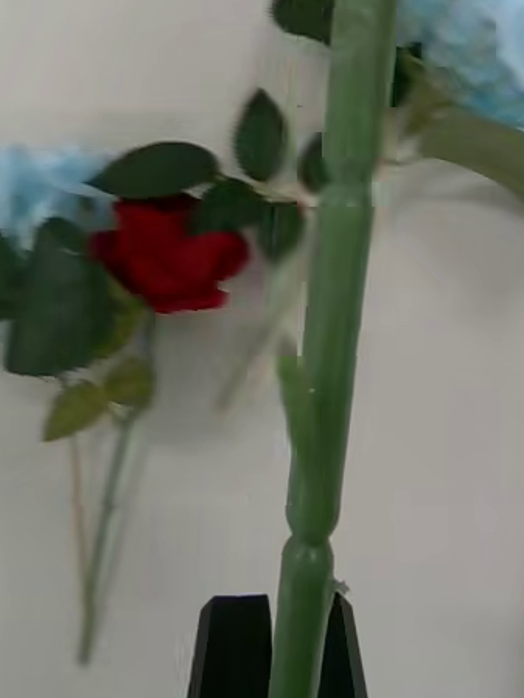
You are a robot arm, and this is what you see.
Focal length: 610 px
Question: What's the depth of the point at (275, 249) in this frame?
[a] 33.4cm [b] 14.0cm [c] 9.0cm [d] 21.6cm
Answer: a

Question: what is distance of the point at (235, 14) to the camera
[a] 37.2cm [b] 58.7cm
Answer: a

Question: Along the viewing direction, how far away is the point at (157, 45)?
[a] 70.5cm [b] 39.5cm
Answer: b

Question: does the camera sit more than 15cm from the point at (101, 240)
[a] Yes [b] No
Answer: a

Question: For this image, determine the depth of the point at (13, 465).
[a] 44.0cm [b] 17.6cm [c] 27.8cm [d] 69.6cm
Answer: a

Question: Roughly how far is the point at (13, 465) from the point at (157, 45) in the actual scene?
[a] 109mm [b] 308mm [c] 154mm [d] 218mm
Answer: b

